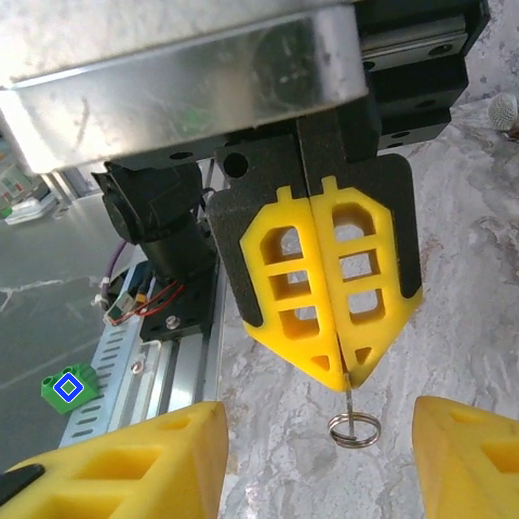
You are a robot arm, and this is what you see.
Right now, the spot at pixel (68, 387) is 33 centimeters from the gripper tips.
